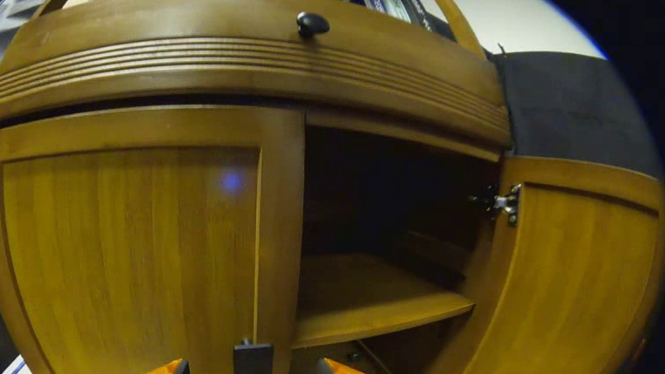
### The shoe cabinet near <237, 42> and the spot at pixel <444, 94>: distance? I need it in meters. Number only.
0.194

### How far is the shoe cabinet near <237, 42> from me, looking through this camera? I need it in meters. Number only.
0.176

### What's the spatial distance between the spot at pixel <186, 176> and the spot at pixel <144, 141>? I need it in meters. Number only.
0.041

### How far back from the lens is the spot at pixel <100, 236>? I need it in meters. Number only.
0.140

